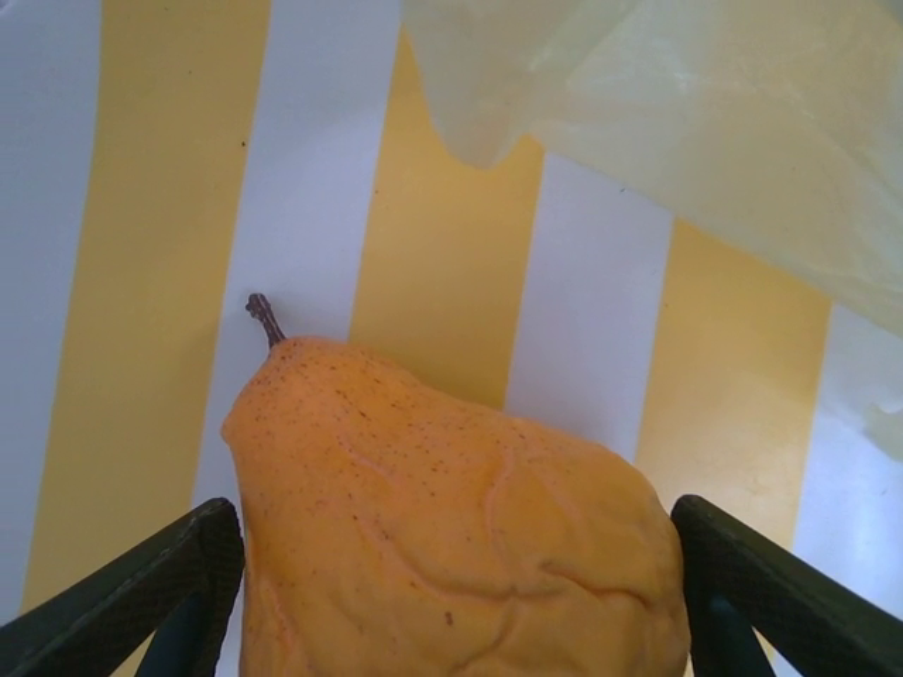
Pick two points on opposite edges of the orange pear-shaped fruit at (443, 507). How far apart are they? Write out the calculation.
Real size ≈ 6.4 cm
Edge pixels: (243, 507), (662, 507)
Size in pixels = 662 - 243 = 419 px
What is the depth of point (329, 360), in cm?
9.4
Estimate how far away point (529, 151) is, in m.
0.12
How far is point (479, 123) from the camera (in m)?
0.12
